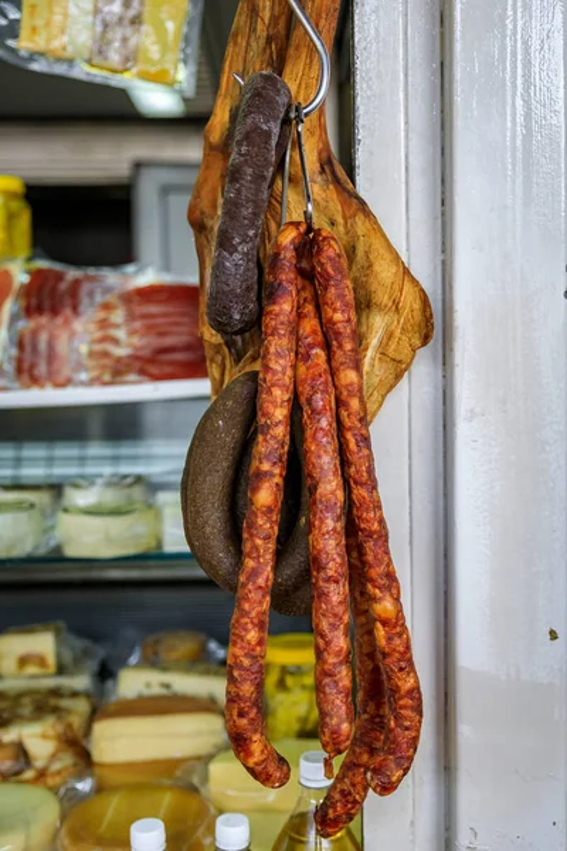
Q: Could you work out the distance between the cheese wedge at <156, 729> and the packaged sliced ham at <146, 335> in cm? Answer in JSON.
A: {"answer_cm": 46.8}
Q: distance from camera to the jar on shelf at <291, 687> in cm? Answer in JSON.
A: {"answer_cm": 140.3}
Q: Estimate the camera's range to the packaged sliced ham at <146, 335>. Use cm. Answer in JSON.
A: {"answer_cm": 150.3}
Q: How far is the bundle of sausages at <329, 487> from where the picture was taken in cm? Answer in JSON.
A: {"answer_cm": 84.2}
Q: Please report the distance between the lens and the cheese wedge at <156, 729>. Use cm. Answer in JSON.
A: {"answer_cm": 139.0}
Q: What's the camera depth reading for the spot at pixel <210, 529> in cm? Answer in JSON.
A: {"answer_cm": 89.8}
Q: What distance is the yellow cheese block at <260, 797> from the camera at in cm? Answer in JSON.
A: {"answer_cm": 128.3}
